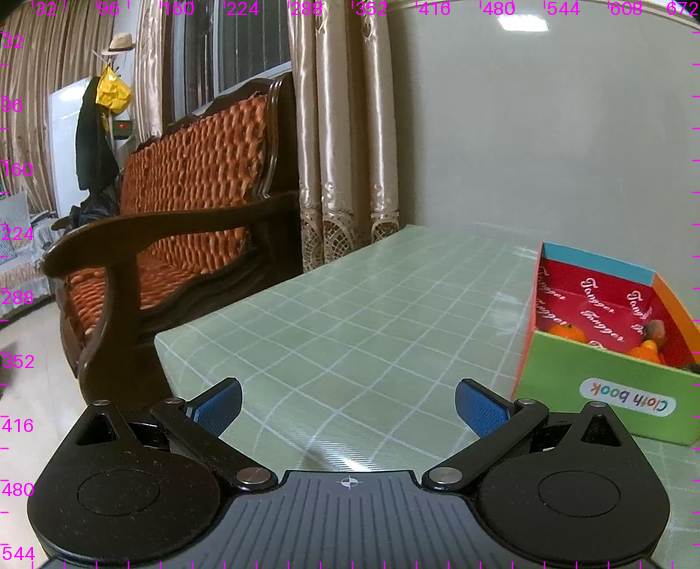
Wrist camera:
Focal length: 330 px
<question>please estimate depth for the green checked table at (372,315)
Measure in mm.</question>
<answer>Relative to the camera, the green checked table at (372,315) sits at a depth of 315 mm.</answer>
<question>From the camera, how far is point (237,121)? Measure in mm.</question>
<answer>The camera sees point (237,121) at a depth of 760 mm.</answer>
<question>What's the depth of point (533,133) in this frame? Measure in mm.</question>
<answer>From the lens, point (533,133) is about 480 mm away.</answer>
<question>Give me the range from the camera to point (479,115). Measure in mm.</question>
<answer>The camera is separated from point (479,115) by 533 mm.</answer>
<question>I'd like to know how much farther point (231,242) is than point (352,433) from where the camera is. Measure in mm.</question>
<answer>From the viewpoint, point (231,242) is farther than point (352,433) by approximately 602 mm.</answer>
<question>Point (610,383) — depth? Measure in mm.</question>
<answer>Along the camera's viewing axis, point (610,383) is 147 mm out.</answer>
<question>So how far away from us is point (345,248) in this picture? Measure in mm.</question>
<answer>Along the camera's viewing axis, point (345,248) is 673 mm out.</answer>
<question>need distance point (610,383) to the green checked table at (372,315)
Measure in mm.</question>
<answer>distance from point (610,383) to the green checked table at (372,315) is roughly 219 mm</answer>
